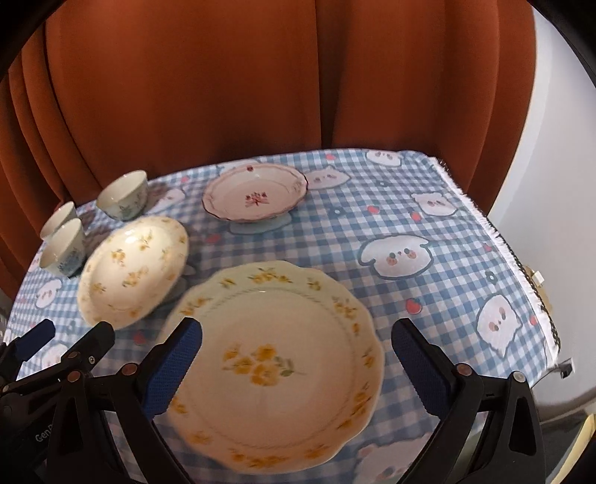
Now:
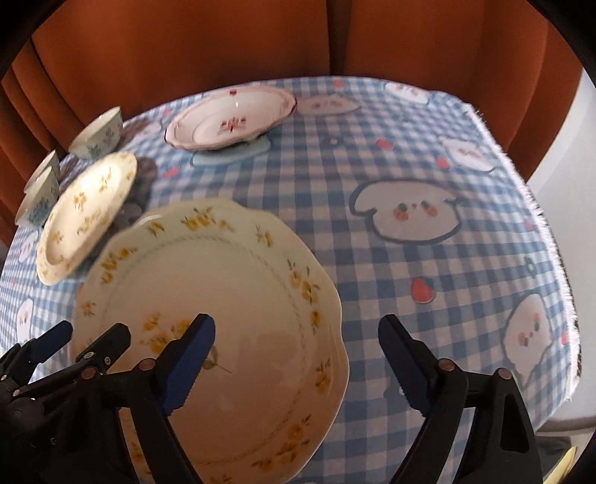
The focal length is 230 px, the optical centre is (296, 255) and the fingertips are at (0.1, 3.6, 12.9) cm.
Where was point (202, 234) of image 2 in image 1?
[266, 286]
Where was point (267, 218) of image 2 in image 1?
[314, 272]
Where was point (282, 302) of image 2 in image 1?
[331, 324]
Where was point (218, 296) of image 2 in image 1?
[283, 326]
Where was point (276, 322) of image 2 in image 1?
[329, 336]
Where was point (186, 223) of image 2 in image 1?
[253, 278]
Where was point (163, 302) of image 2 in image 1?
[241, 336]
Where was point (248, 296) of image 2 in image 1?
[307, 323]
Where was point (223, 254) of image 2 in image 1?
[284, 298]
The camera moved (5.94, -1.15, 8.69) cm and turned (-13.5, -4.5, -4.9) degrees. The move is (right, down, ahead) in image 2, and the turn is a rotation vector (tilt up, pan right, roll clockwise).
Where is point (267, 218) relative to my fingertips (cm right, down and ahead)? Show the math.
Match in image 1: (314, 272)
Lens distortion: small
Without the rotation = (314, 272) rotated by (13.5, 4.5, 4.9) degrees = (333, 220)
Disparity in x = 333 − 267 = 66 px
Pixels from centre = 333 − 296 = 37 px
Depth = (focal length × move right − pixels from centre × move ahead) ÷ disparity = (230 × 5.94 − 37 × 8.69) ÷ 66 = (1366.2 − 321.53) ÷ 66 = 1044.67 ÷ 66 = 15.8 cm
Right of the camera = (x − centre x) × depth ÷ focal length = (267 − 296) × 15.8 ÷ 230 = -2.0 cm
Down from the camera = (y − centre y) × depth ÷ focal length = (218 − 255) × 15.8 ÷ 230 = -2.5 cm
Offset = (right, down, depth) − fingertips = (-2.0, -2.5, 15.8) − (0.1, 3.6, 12.9) = (-2.1, -6.1, 2.9) cm
Between the fingers? no
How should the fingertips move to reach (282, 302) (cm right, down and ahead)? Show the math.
Match in image 1: (331, 324)
Lens distortion: small
Without the rotation = (331, 324) rotated by (13.5, 4.5, 4.9) degrees = (344, 272)
Disparity in x = 344 − 282 = 62 px
Pixels from centre = 344 − 296 = 48 px
Depth = (focal length × move right − pixels from centre × move ahead) ÷ disparity = (230 × 5.94 − 48 × 8.69) ÷ 62 = (1366.2 − 417.12) ÷ 62 = 949.08 ÷ 62 = 15.3 cm
Right of the camera = (x − centre x) × depth ÷ focal length = (282 − 296) × 15.3 ÷ 230 = -0.9 cm
Down from the camera = (y − centre y) × depth ÷ focal length = (302 − 255) × 15.3 ÷ 230 = 3.1 cm
Offset = (right, down, depth) − fingertips = (-0.9, 3.1, 15.3) − (0.1, 3.6, 12.9) = (-1.0, -0.5, 2.4) cm
Between the fingers? no
